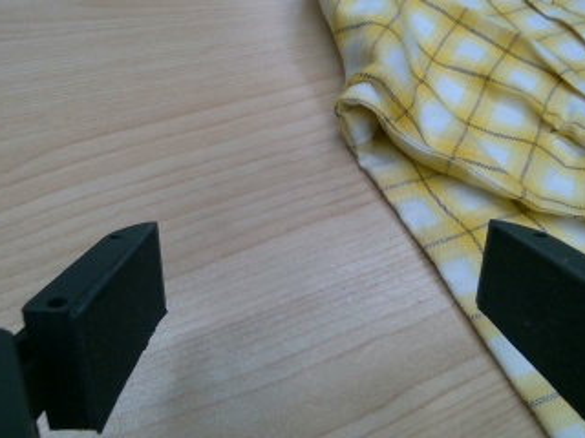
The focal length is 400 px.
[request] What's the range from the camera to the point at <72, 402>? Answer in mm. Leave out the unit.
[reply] 65
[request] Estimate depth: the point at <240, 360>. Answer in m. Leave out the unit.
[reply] 0.126
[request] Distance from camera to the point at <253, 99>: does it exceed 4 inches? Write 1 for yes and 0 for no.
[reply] 1
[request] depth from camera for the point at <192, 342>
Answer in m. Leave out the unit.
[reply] 0.127
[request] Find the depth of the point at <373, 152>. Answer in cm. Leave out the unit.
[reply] 17.2
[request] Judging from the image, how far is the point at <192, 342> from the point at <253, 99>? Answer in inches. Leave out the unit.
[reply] 4.6
